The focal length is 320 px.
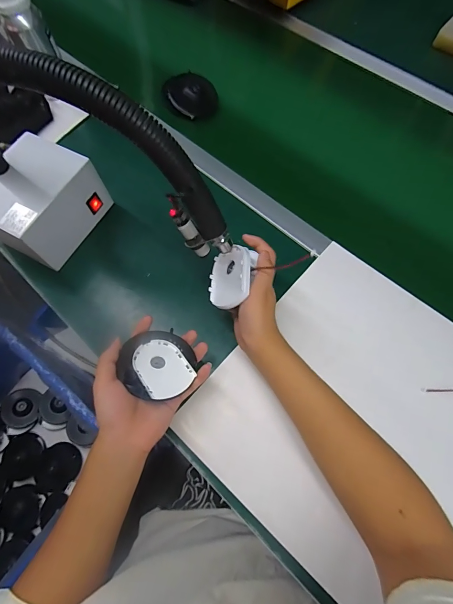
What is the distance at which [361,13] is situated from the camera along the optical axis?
0.79m

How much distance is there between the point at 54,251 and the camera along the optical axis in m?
0.51

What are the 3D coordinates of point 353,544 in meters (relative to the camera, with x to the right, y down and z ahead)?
(0.141, 0.269, 0.359)

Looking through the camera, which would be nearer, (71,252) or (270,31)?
(71,252)

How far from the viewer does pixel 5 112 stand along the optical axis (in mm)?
661

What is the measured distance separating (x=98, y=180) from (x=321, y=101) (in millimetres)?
763

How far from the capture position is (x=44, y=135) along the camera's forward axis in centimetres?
63.5

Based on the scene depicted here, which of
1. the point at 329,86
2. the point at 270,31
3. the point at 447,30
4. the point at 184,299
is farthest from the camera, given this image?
the point at 329,86

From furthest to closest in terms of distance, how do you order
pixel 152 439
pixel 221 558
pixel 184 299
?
pixel 184 299 → pixel 221 558 → pixel 152 439

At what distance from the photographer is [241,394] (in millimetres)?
457

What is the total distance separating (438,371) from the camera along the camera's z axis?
44.2 cm

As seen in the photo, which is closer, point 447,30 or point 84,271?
point 84,271

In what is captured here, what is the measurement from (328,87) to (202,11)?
1.292ft

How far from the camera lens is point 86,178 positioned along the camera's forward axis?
1.619 ft

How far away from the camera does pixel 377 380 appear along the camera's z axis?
1.445ft

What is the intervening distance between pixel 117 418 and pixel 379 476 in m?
0.27

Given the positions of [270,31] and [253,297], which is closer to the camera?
[253,297]

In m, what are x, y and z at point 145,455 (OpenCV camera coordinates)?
(-0.090, 0.169, 0.356)

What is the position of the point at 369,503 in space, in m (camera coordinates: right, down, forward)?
(0.141, 0.199, 0.319)

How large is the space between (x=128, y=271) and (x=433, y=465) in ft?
1.68

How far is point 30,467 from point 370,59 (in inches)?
48.85

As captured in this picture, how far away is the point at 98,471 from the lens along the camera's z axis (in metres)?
0.34

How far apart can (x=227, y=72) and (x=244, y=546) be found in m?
1.13
